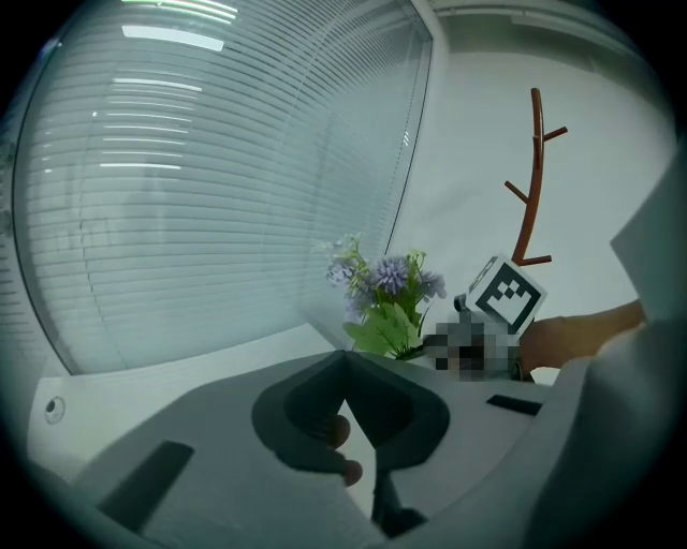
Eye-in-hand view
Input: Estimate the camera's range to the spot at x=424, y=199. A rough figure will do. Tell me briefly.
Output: 61 cm.
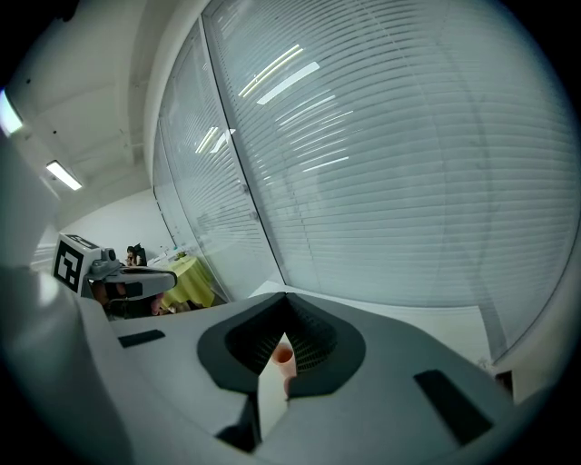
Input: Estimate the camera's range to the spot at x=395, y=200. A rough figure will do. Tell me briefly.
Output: 25 cm.
